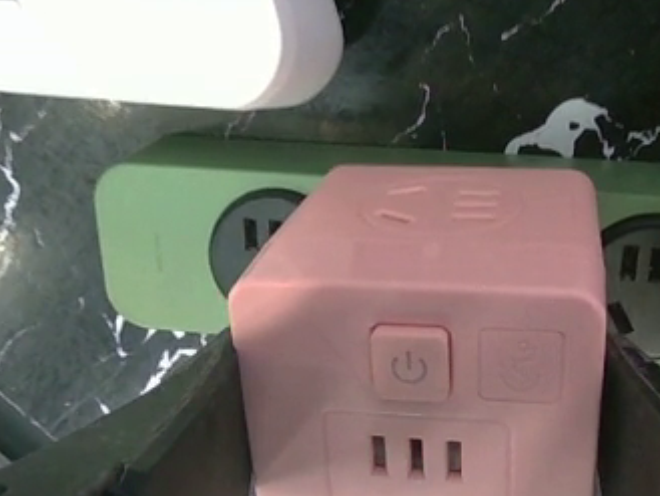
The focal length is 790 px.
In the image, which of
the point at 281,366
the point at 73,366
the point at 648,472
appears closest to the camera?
the point at 648,472

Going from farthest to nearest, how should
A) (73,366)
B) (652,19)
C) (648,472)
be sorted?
(73,366) → (652,19) → (648,472)

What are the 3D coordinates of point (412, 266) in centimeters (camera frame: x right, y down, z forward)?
(1.3, 0.3, 12.1)

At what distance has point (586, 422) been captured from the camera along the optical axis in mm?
117

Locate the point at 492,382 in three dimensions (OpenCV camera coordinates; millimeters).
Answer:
(25, 21, 118)

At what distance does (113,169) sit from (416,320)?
0.361ft

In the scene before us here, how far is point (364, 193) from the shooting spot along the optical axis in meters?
0.156

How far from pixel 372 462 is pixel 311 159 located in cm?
9.1

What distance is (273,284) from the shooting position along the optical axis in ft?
0.401

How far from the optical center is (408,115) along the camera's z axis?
205 millimetres

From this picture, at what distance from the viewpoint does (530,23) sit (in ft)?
0.620

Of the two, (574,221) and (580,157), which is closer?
(574,221)

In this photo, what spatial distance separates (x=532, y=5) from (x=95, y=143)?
0.416 feet

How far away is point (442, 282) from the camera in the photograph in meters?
0.115

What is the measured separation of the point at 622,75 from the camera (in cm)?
18.8

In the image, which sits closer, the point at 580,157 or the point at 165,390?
the point at 165,390

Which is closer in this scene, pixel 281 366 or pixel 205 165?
pixel 281 366

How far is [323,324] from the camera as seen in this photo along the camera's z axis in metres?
0.121

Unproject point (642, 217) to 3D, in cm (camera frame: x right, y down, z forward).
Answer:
(7.1, -0.7, 17.1)

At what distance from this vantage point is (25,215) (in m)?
0.247

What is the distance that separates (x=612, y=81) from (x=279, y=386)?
11.8 centimetres

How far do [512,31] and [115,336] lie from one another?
0.152m

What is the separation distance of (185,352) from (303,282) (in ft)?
0.456
